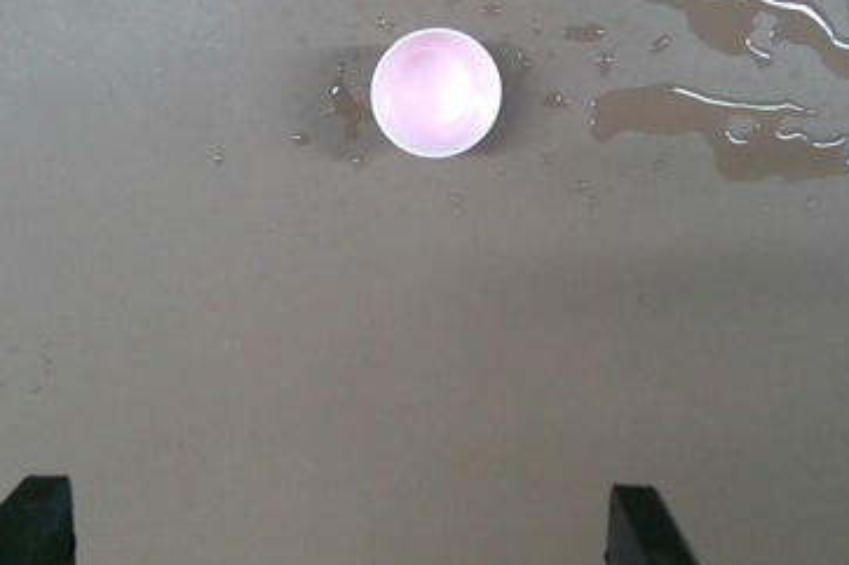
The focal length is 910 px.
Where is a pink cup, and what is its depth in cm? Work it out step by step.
Location: (437, 87)
Edge pixels: (371, 93), (500, 93)
Span in the image = 500 - 371 = 129 px
Actual span ≈ 7.9 cm
Depth = focal length * actual span / span in the image = 910 * 7.9 / 129 = 55.7 cm
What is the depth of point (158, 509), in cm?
66.3
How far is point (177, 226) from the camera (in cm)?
63.2
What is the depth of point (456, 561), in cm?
67.5
